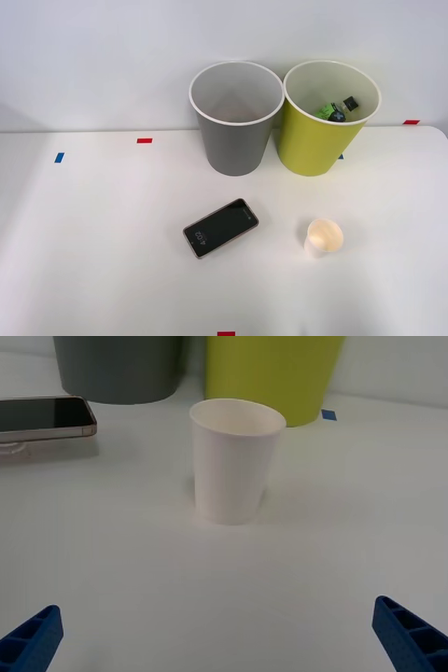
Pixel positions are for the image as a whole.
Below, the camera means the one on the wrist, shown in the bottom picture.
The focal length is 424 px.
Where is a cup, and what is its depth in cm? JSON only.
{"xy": [235, 460], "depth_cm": 29.5}
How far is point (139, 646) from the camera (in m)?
0.232
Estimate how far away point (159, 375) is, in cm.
54.4
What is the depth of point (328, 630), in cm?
25.5
